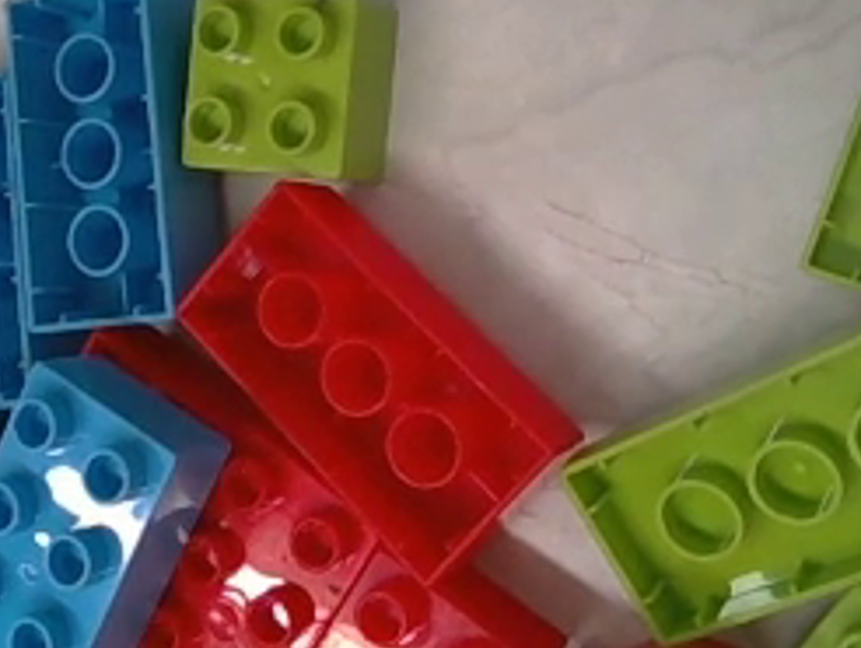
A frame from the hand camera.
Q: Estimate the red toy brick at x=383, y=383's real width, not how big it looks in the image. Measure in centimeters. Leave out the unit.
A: 3.5
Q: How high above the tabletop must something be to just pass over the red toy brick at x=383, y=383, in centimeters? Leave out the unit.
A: 2.4
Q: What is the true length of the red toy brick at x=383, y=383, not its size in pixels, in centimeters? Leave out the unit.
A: 6.2
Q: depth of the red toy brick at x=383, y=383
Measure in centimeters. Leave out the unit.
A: 23.0
